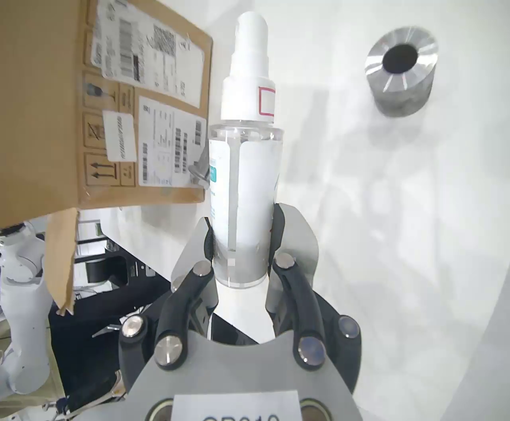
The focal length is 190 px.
how wide would u say the short metal cylinder is
Measure in millimetres. Tell me briefly. I'd estimate 39 mm.
I'd like the distance from the camera to the short metal cylinder. Measure in millimetres. Tell me briefly. 108 mm from the camera.
